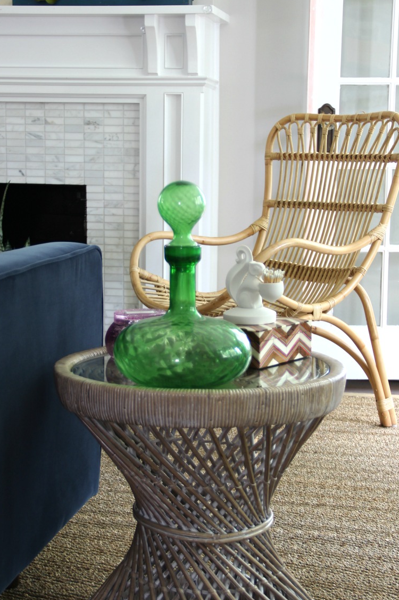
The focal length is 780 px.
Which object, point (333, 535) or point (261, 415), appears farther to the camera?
point (333, 535)

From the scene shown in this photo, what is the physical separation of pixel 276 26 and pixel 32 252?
2116 millimetres

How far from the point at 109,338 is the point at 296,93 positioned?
209 centimetres

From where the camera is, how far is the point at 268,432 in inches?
45.4

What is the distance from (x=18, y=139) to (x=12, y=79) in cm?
25

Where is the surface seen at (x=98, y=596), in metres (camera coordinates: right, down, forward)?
(-0.17, 0.50, 1.30)

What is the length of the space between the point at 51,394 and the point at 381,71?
86.3 inches

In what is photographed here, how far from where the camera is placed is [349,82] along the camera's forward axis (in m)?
3.06

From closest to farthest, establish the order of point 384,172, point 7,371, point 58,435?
1. point 7,371
2. point 58,435
3. point 384,172

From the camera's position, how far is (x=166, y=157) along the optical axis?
315cm

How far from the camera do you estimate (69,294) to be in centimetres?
154

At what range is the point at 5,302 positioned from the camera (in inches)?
49.3

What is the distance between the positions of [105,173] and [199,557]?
88.7 inches

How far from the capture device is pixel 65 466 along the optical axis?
1542mm

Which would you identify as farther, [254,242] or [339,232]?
[254,242]

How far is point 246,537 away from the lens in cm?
123

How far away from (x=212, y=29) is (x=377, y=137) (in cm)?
92

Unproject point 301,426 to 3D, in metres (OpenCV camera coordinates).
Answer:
(0.16, 0.19, 1.19)

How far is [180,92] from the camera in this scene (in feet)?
10.2

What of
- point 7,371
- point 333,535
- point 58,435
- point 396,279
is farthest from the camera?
point 396,279

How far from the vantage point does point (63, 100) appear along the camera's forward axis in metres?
3.19

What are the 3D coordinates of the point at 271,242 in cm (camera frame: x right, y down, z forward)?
(27, -22, 295)
